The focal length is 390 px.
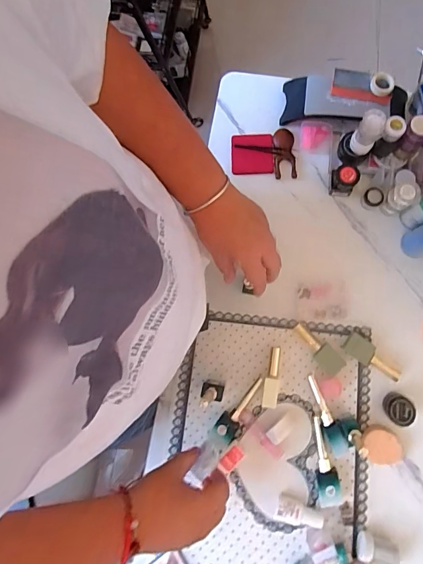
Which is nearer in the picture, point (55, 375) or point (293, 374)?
point (55, 375)

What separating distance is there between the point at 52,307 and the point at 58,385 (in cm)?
5.7

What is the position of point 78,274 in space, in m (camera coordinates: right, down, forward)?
(-0.077, -0.010, 0.247)

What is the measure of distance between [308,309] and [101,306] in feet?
1.308

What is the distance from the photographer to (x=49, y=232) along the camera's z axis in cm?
22.2

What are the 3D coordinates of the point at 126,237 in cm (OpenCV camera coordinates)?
(-5.8, -3.7, 28.2)

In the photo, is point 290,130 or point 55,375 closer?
point 55,375

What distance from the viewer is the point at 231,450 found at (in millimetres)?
610

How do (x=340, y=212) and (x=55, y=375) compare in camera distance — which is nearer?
(x=55, y=375)

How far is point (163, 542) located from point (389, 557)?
0.977ft

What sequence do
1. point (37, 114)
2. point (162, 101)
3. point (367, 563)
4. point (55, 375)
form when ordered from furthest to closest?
point (367, 563), point (162, 101), point (55, 375), point (37, 114)

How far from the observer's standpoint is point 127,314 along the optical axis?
33.0 centimetres

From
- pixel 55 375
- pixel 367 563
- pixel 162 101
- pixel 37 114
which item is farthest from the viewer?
pixel 367 563

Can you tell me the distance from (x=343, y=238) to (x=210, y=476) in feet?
1.269

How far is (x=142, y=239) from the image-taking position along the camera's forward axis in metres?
0.304

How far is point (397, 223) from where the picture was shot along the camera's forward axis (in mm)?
591

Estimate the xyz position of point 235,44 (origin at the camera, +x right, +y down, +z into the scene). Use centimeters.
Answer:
(11.3, -117.3, 168.6)

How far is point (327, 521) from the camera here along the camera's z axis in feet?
1.947

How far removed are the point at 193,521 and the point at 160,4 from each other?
4.110 ft

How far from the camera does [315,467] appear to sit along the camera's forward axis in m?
0.601

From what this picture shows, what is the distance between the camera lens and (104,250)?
10.36 inches

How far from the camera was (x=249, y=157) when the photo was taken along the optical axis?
641 mm

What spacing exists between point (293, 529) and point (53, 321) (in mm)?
522
